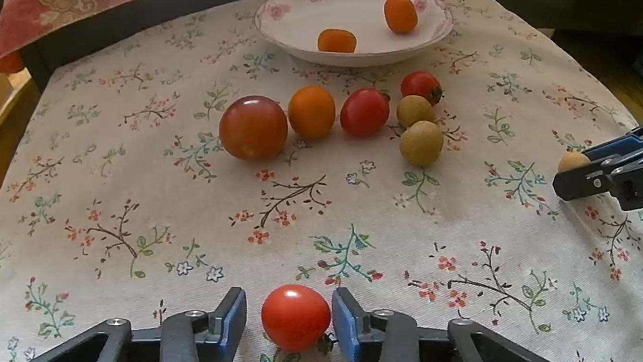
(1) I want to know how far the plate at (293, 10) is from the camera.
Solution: 332 mm
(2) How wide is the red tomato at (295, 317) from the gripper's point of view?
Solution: 28 mm
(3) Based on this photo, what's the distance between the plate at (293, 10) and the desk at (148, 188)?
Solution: 242 mm
